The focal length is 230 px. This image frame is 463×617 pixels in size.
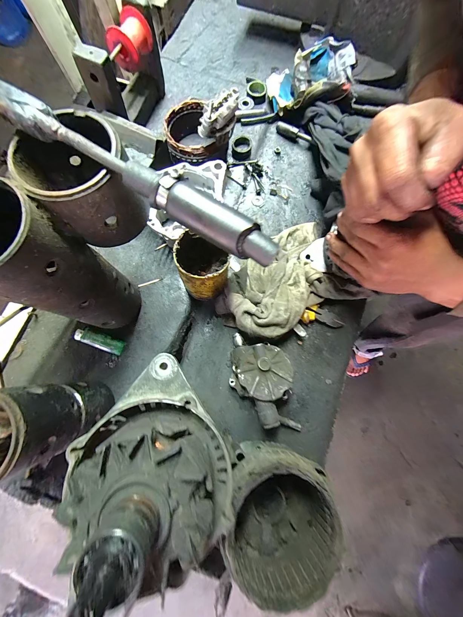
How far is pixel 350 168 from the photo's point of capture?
225 millimetres

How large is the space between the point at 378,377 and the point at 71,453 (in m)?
1.334

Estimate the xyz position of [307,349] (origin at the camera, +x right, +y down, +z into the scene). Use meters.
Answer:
(0.131, 0.071, 0.392)

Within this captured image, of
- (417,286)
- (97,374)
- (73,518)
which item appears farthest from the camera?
(97,374)

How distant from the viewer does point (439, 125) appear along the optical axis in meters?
0.170

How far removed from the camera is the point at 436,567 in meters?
1.020

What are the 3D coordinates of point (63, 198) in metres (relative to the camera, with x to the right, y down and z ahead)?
(-0.129, -0.084, 0.175)

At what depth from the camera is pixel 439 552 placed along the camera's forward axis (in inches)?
41.12

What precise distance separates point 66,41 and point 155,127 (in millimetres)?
611

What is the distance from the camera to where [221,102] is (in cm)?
35.3

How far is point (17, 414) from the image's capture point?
19.2 cm

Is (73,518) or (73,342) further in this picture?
(73,342)

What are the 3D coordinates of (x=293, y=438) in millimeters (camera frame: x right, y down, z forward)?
(99, 206, 362)

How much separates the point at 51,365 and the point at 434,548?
1.736m

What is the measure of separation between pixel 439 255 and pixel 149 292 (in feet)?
1.296

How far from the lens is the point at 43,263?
0.187 meters

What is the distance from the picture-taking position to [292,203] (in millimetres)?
445

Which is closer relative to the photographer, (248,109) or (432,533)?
(248,109)

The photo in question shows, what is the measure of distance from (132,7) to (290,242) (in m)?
0.432

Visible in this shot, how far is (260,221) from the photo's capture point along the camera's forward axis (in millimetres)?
435

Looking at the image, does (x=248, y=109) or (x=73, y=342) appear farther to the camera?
(x=248, y=109)

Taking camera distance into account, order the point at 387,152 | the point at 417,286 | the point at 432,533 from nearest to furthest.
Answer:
the point at 387,152
the point at 417,286
the point at 432,533

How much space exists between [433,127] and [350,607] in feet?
5.688
